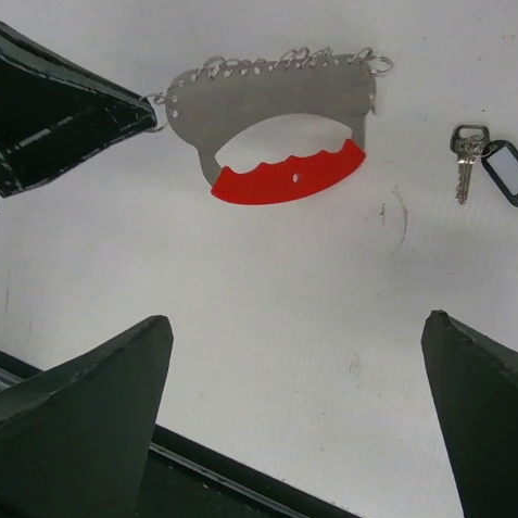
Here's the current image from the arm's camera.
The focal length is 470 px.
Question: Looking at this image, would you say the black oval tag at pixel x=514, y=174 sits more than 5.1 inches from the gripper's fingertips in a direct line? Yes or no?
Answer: Yes.

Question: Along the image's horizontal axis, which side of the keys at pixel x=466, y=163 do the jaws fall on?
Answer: Left.

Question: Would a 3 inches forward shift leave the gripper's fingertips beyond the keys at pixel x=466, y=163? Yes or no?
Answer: No.

